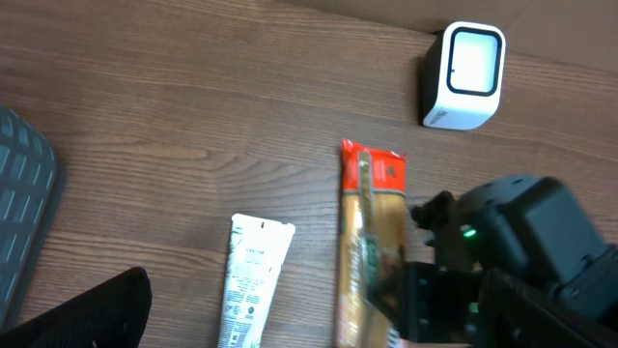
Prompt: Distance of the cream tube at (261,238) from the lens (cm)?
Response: 36.9

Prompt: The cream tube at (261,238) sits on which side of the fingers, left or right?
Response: left

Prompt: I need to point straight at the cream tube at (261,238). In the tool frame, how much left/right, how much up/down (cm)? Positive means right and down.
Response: [-5.8, 15.7]

